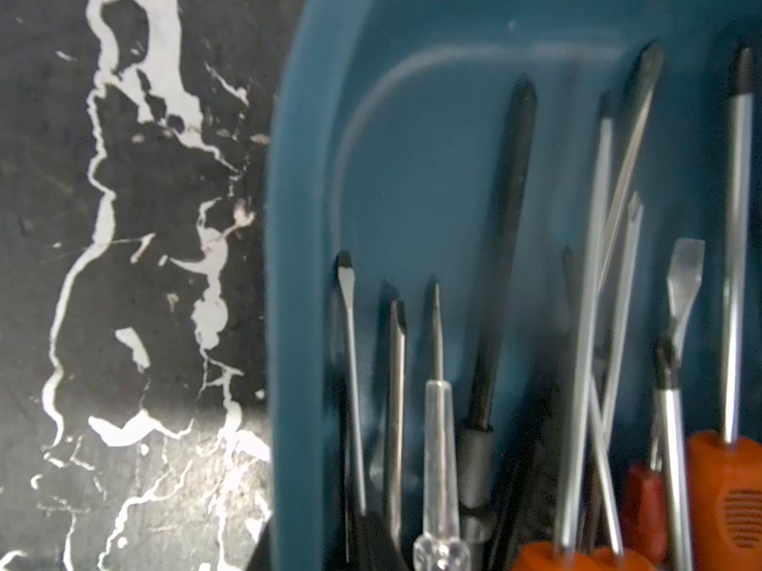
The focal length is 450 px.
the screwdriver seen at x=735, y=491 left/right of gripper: right
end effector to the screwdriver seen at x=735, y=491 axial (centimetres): 1.3
